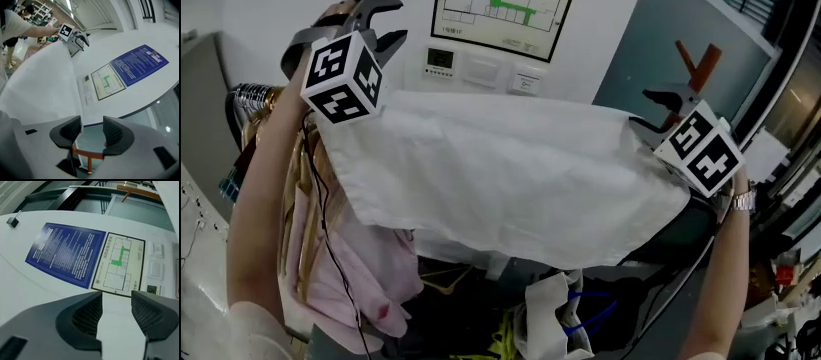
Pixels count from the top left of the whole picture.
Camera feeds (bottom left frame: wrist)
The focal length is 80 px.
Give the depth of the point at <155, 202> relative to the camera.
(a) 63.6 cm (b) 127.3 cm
a
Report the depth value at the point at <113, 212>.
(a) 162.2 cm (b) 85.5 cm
b
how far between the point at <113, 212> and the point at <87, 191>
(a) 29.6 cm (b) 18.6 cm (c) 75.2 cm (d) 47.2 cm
c
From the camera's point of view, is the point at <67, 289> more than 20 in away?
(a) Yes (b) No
b
